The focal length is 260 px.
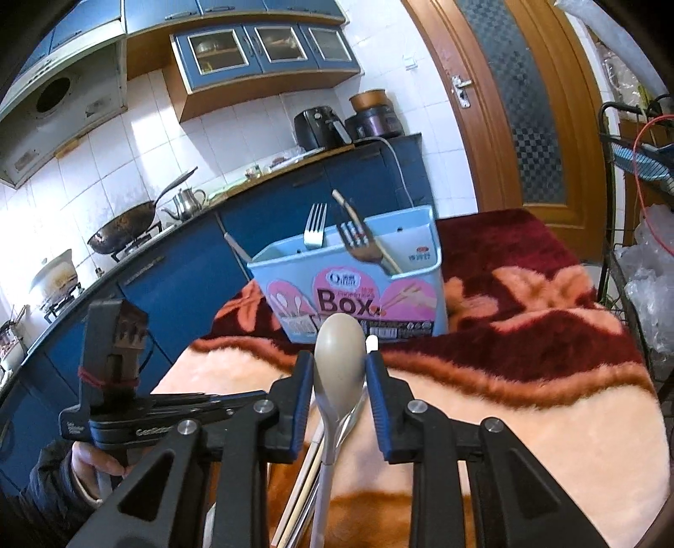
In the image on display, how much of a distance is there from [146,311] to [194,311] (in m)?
0.16

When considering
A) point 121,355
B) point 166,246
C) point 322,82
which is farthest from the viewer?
point 322,82

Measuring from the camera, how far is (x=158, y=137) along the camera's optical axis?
863 mm

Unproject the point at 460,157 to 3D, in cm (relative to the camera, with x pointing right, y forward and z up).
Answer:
(69.4, 119.5, 76.6)

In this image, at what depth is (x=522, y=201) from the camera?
1.02 metres

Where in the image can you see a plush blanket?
[547, 404]

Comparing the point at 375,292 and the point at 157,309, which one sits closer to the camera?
the point at 375,292

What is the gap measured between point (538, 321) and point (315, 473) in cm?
21.9

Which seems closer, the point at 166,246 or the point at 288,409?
the point at 288,409

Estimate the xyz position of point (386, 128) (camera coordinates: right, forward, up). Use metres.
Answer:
(0.268, 1.206, 0.909)

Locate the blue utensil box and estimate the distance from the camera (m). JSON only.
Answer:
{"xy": [357, 291], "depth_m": 0.224}

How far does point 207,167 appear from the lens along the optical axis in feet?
3.51

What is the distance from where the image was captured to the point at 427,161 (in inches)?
53.61

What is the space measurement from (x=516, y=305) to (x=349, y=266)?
182 mm

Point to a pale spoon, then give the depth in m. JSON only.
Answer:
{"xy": [339, 362], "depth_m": 0.118}

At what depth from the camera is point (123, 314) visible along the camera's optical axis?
137mm

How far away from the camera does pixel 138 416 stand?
10.9 centimetres

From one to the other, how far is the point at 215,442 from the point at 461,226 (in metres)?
0.46

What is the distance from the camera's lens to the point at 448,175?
132.9cm

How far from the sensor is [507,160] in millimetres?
956
